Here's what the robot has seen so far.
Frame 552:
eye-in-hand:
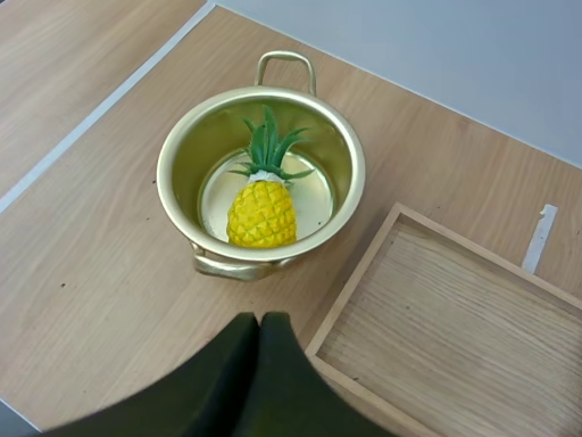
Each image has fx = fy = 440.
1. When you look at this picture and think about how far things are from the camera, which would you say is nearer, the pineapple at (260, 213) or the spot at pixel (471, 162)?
The pineapple at (260, 213), I think.
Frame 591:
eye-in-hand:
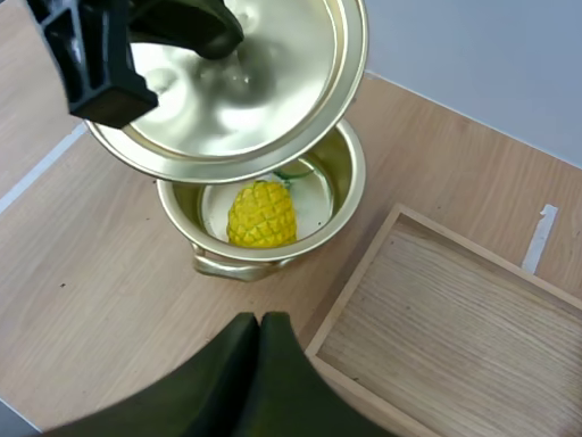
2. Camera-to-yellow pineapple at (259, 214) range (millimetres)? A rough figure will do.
347 mm or so.
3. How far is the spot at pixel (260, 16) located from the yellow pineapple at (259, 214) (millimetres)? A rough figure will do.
I get 145 mm.
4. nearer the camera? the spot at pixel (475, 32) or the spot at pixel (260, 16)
The closer one is the spot at pixel (260, 16).
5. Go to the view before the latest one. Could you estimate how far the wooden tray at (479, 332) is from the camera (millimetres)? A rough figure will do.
Around 351 mm.
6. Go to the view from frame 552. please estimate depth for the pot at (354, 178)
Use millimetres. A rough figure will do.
Estimated at 346 mm.
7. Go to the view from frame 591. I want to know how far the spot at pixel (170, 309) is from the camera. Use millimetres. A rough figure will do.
It's about 374 mm away.
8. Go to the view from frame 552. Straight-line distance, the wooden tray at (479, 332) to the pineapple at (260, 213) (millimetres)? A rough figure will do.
It comes to 201 mm.
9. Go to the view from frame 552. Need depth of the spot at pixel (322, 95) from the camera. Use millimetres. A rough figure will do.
The camera is 475 mm from the spot at pixel (322, 95).
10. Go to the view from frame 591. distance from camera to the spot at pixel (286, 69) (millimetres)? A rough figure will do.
I'd say 255 mm.
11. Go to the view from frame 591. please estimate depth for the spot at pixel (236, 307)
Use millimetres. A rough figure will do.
I'd say 374 mm.
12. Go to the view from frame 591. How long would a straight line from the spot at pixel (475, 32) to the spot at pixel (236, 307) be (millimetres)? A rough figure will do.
320 mm
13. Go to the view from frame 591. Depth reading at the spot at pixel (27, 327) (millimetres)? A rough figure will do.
368 mm.
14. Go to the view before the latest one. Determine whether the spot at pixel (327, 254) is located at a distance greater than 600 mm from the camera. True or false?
false
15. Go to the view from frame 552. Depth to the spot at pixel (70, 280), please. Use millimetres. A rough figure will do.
The spot at pixel (70, 280) sits about 386 mm away.
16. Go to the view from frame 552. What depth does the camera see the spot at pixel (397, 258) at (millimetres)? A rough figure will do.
The depth is 382 mm.
